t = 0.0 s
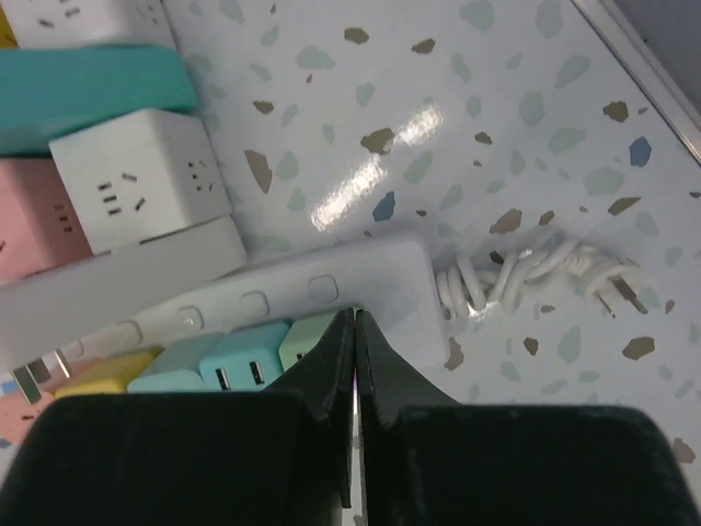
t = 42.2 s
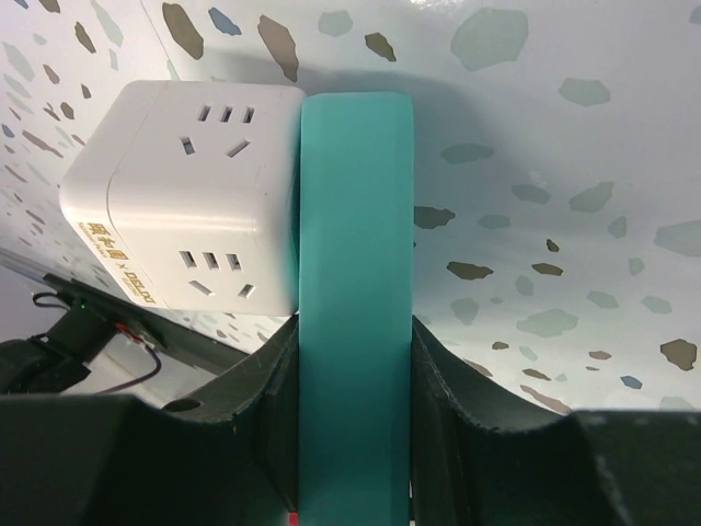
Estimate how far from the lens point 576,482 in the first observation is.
1.2 in

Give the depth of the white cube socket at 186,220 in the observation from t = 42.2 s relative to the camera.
4.1 in

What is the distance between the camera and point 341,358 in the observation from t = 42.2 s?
4.4 in

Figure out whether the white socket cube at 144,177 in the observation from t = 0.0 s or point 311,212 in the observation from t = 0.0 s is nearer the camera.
the white socket cube at 144,177 in the observation from t = 0.0 s

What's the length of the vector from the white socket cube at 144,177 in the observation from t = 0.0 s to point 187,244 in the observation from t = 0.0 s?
1.5 in

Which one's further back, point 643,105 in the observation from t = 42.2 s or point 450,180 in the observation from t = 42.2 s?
point 450,180 in the observation from t = 42.2 s

